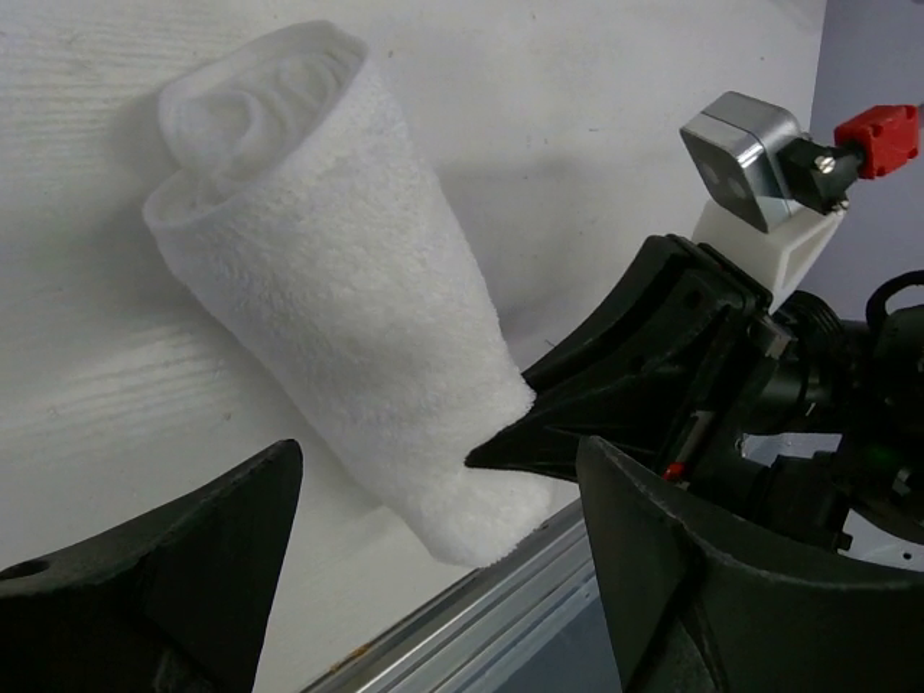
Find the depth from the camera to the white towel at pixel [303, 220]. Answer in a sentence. The depth is 166 millimeters.
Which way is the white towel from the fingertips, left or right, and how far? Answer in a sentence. I'd say 41 millimeters to the left.
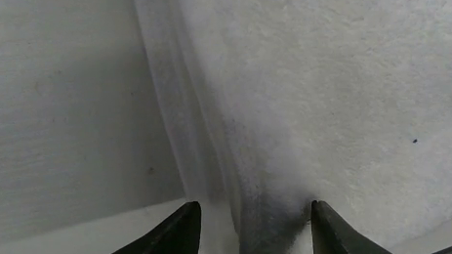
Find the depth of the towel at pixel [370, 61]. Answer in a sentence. The depth is 130 millimeters.
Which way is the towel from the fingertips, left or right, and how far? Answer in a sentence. I'd say 40 millimeters to the right.
